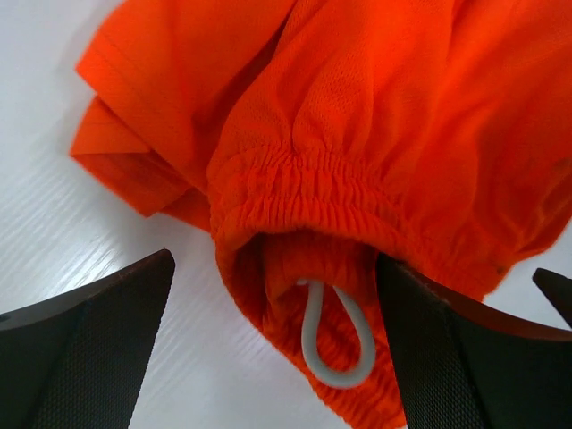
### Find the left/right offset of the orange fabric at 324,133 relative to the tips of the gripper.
Best guess: 2.1cm to the right.

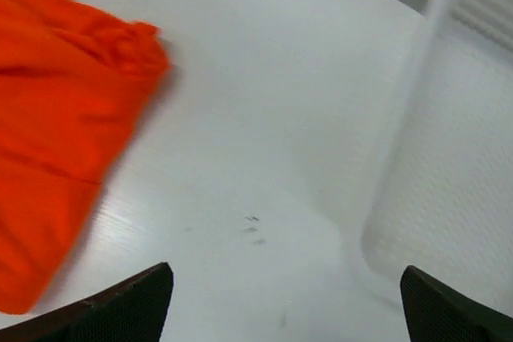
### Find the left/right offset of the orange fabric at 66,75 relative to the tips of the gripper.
Best guess: 18.9cm to the left.

